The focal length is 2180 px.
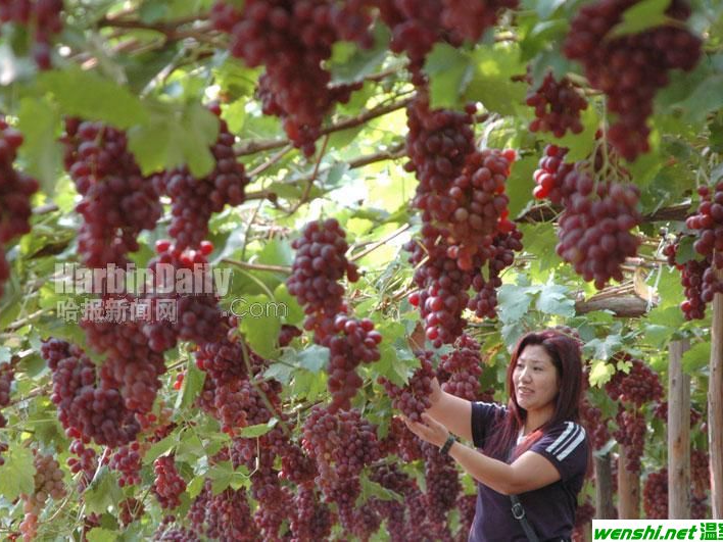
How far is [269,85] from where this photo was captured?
14.3ft

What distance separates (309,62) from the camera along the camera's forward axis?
3.46 meters

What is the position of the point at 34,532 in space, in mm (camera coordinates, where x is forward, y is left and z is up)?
(11754, 1769, -1413)

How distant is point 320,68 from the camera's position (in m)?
3.61

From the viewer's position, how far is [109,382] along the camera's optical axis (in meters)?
5.48

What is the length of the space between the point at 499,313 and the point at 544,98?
550 cm

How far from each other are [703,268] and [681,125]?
1860mm

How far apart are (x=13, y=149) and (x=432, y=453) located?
11331 mm

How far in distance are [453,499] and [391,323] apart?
8.14m

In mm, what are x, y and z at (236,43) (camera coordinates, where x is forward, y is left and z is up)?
(3335, 192, 349)

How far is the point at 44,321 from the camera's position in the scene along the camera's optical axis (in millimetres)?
6193

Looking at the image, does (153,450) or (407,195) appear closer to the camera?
(407,195)

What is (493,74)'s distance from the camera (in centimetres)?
456

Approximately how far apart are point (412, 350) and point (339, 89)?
4.66 meters

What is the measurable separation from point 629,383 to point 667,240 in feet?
13.0

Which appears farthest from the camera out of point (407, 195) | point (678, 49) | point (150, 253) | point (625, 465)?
point (625, 465)

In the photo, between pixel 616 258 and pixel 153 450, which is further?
pixel 153 450

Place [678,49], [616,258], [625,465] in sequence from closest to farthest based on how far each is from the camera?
[678,49] < [616,258] < [625,465]

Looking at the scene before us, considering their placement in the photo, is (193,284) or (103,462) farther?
(103,462)

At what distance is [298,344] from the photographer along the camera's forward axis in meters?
8.26

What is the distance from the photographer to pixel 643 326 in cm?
1160

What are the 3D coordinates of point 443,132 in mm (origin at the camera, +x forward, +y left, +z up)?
(4572, -173, 292)

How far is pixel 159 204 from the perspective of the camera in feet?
14.6
